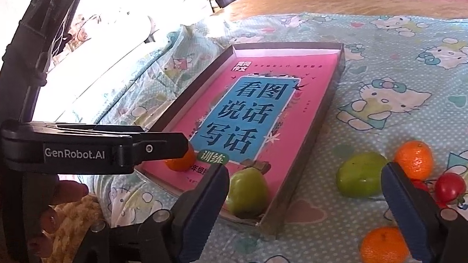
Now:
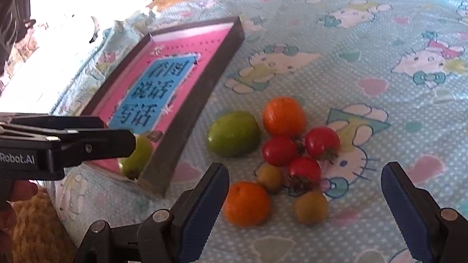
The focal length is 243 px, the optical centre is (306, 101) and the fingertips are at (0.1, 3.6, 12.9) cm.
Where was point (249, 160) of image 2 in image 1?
[377, 203]
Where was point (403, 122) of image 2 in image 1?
out of view
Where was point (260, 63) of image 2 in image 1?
[372, 98]
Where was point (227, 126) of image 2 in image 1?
[364, 168]
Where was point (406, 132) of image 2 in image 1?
out of view
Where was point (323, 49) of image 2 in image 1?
[431, 90]
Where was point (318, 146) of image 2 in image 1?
[449, 191]
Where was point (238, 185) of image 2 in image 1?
[382, 230]
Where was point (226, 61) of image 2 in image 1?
[332, 90]
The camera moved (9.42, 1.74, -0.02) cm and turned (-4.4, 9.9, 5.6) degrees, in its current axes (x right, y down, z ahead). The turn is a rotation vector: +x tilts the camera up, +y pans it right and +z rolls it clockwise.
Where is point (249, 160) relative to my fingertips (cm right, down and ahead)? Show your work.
In image 1: (377, 203)
Lens distortion: too large to triangulate
Depth ≈ 22.5 cm
Right of the camera ≈ -5.6 cm
Down from the camera ≈ 5.7 cm
From the fingertips = (right, down, depth) - fingertips = (-5.6, 5.7, 22.5) - (0.1, 3.6, 12.9) = (-5.7, 2.1, 9.6) cm
If I closed now, would that point be between the fingertips? no
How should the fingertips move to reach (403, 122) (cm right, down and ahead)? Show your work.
In image 1: out of view, so can't triangulate
Depth ≈ 22.7 cm
Right of the camera ≈ 9.5 cm
Down from the camera ≈ 2.1 cm
From the fingertips = (right, down, depth) - fingertips = (9.5, 2.1, 22.7) - (0.1, 3.6, 12.9) = (9.4, -1.5, 9.8) cm
If I closed now, would that point be between the fingertips? no
